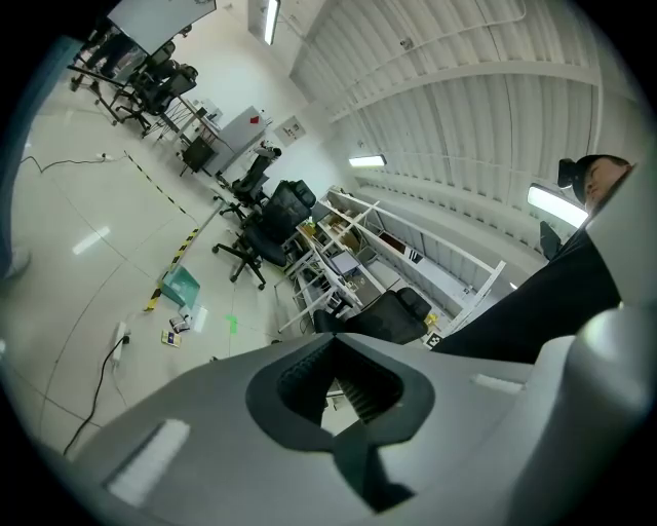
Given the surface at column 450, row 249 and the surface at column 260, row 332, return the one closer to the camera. the surface at column 260, row 332
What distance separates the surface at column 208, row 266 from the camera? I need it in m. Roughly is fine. roughly 1.2 m
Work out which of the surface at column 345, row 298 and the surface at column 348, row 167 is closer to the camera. the surface at column 345, row 298
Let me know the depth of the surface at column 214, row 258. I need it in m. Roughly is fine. roughly 1.3 m
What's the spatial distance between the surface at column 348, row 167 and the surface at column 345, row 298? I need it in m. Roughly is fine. roughly 4.0 m
